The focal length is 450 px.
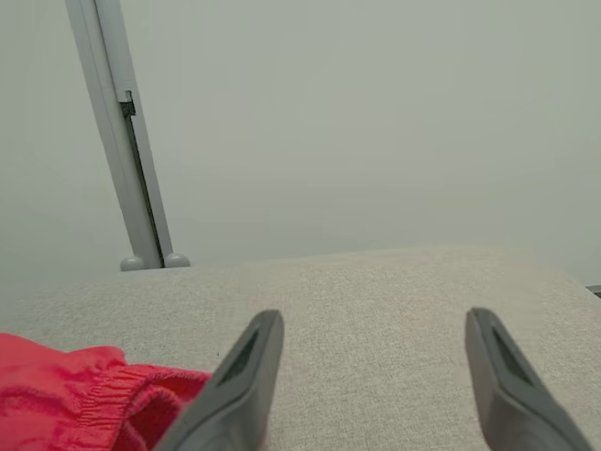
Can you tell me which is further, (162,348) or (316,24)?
(316,24)

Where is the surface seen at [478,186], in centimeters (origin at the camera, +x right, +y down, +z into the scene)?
(33.4, -7.4, 83.2)

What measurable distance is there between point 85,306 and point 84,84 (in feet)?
1.457

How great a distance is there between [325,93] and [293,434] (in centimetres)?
60.9

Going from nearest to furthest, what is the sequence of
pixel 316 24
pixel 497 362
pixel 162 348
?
1. pixel 497 362
2. pixel 162 348
3. pixel 316 24

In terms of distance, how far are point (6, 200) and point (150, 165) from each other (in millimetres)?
228

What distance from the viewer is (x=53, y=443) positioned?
0.176 metres

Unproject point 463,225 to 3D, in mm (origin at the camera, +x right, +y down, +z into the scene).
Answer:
(316, -2, 858)

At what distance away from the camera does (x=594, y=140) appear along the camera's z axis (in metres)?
0.815

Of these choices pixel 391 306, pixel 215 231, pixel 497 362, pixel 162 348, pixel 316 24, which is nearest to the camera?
pixel 497 362

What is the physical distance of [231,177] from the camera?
0.797 m

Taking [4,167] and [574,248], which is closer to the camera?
[4,167]

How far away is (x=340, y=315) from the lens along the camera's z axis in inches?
14.24

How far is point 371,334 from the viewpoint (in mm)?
335

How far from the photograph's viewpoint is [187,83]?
741 millimetres

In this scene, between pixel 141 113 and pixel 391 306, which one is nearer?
pixel 391 306

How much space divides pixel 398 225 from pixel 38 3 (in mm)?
632

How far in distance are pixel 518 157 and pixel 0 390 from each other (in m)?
0.839

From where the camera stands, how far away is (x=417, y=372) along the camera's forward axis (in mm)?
289

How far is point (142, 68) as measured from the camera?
729mm

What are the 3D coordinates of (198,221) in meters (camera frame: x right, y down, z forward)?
(-0.174, -0.004, 0.820)

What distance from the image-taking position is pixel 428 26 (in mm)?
731

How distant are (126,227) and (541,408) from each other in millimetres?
816
